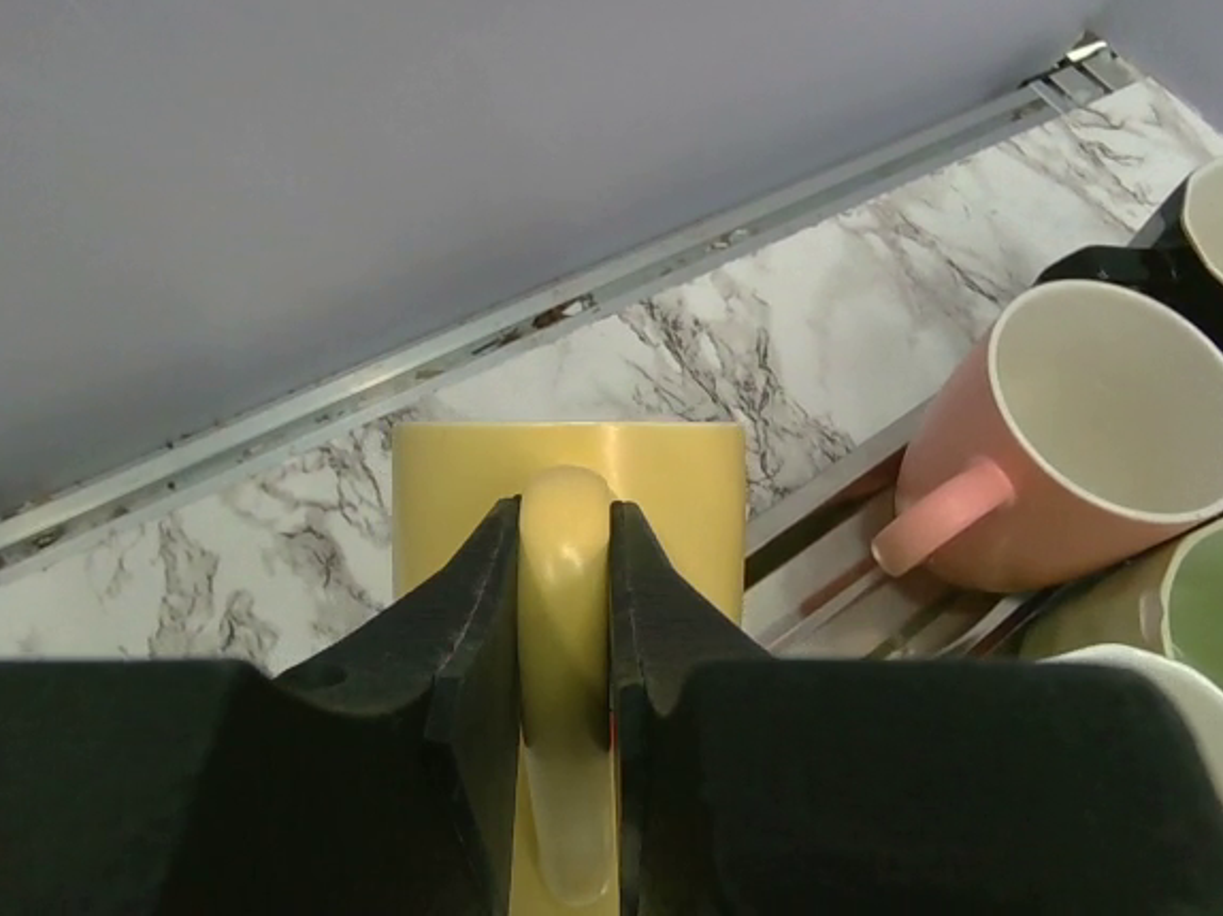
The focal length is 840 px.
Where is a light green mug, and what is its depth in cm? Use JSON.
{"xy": [1200, 601], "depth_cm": 27.8}
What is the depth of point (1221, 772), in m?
0.194
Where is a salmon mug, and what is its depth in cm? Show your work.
Location: (1091, 431)
Opposite edges: (974, 587), (1186, 322)
Size in the image = √((1186 − 974)² + (587 − 322)²) = 339 px
Physical size ≈ 11.0 cm
Depth = focal length × physical size ÷ size in the image = 840 × 11.0 ÷ 339 = 27.3 cm
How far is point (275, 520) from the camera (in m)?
0.307
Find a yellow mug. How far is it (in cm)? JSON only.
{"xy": [678, 469], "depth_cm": 16.0}
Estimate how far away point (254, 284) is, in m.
0.307
